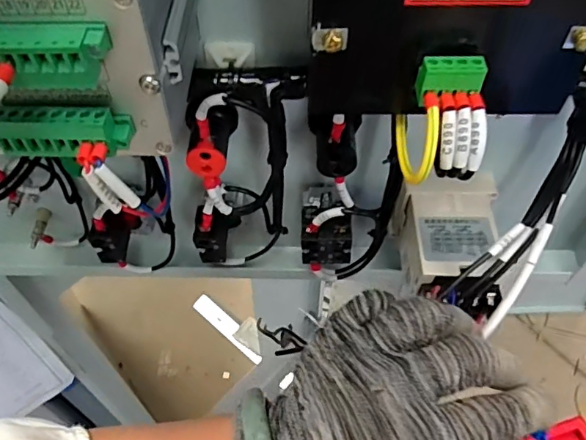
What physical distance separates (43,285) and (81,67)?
1.218 feet

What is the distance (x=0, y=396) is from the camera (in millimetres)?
500

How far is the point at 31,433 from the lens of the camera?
27.0 centimetres

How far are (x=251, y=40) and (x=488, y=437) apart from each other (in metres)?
0.202

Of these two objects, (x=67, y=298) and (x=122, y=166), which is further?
(x=67, y=298)

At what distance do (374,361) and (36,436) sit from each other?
0.189 m

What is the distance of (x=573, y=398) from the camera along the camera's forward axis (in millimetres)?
1805

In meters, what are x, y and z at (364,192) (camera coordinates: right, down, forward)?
(0.045, -0.017, 0.328)

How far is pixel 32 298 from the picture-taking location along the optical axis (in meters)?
0.459

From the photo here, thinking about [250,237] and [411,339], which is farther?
[250,237]

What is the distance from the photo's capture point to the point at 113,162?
0.313 meters

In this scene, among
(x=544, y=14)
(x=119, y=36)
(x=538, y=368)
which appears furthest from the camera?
(x=538, y=368)

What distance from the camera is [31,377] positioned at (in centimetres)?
51.4

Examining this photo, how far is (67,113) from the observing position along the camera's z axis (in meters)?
0.175

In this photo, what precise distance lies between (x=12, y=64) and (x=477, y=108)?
0.153 metres

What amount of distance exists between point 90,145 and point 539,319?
2122 mm

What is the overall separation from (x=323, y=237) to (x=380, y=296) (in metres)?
0.073

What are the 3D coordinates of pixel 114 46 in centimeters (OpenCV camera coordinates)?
(-5.7, -5.5, 16.3)

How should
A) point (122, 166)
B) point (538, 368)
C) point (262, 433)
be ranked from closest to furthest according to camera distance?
point (262, 433)
point (122, 166)
point (538, 368)

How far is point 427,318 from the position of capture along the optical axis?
22.1 cm

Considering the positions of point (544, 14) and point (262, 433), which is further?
point (262, 433)

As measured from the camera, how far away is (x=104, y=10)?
0.154 metres

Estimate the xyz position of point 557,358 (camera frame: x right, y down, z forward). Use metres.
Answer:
(0.955, 0.506, 1.896)
